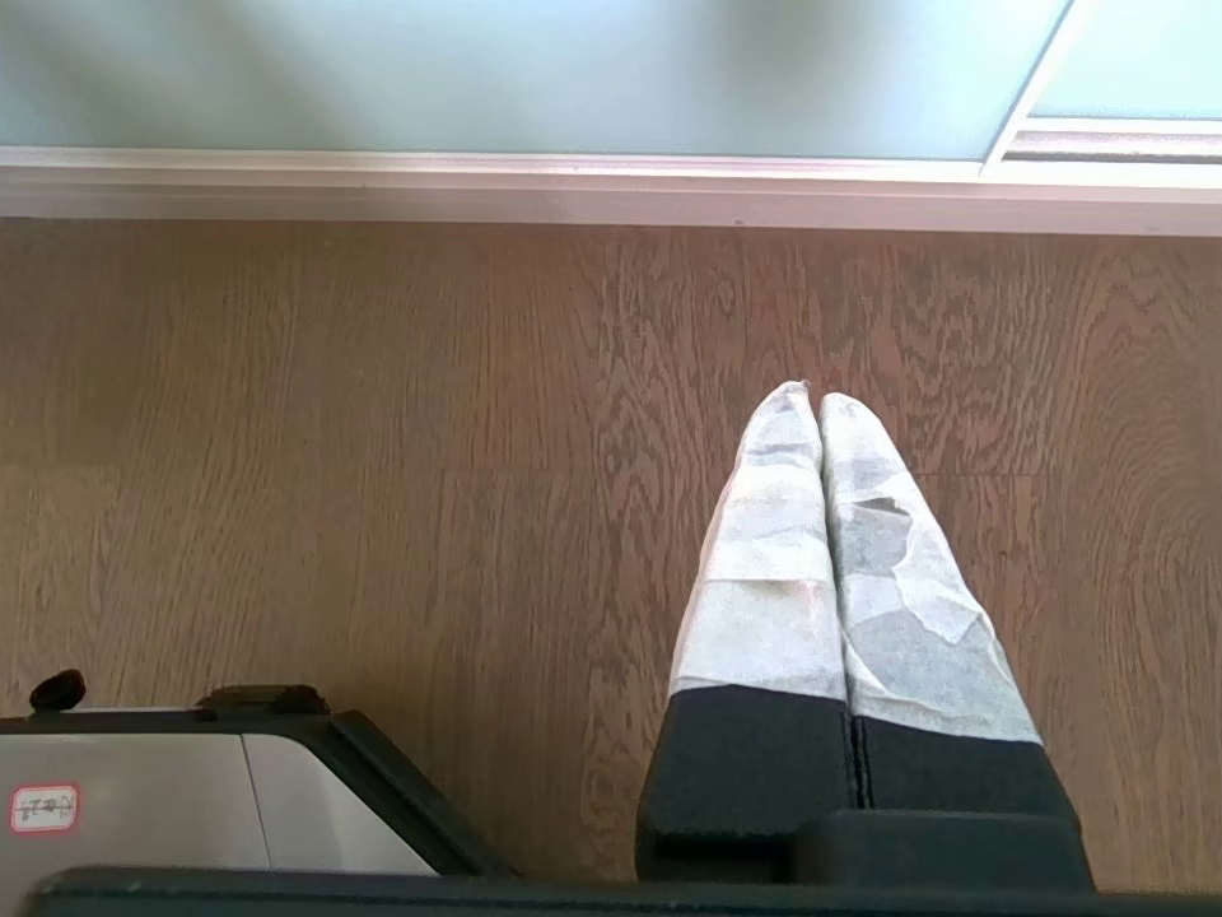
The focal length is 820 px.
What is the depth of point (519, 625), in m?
0.66
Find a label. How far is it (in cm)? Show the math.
Position in the image: (45, 806)
Edge pixels: (10, 810), (78, 807)
Apparent size = √((78 − 10)² + (810 − 807)²) = 68 px
True size ≈ 3.2 cm
Distance from the camera = focal length × true size ÷ apparent size = 820 × 3.2 ÷ 68 = 38.6 cm
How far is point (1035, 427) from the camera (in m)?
0.69
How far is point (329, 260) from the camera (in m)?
0.72
